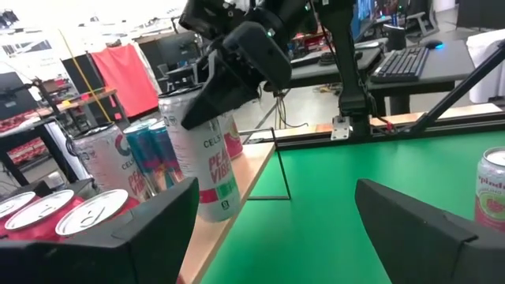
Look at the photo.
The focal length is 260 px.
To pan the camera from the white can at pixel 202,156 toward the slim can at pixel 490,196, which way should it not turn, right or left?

left

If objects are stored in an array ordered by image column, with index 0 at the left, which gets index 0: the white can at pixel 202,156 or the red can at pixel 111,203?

the red can

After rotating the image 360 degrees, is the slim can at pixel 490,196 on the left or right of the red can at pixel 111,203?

right

